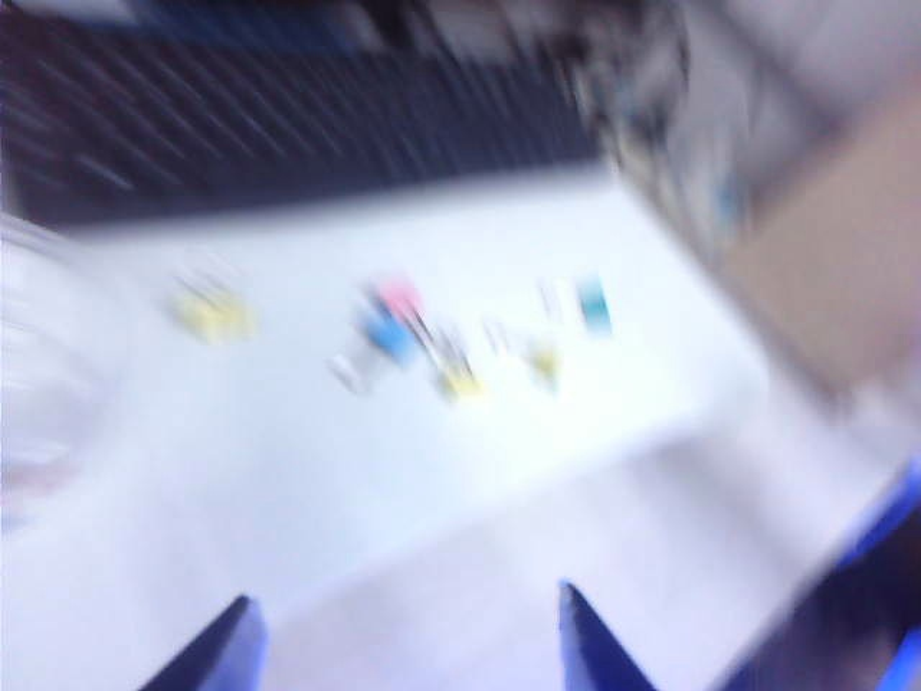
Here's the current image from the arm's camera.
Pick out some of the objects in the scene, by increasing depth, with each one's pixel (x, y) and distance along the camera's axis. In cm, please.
1. clear plastic container: [64, 340]; 27.6 cm
2. white object: [249, 468]; 28.0 cm
3. yellow object: [222, 317]; 31.6 cm
4. blue object: [387, 333]; 34.9 cm
5. yellow object: [459, 383]; 36.1 cm
6. pink object: [399, 297]; 36.9 cm
7. yellow object: [546, 363]; 40.1 cm
8. teal object: [592, 298]; 46.0 cm

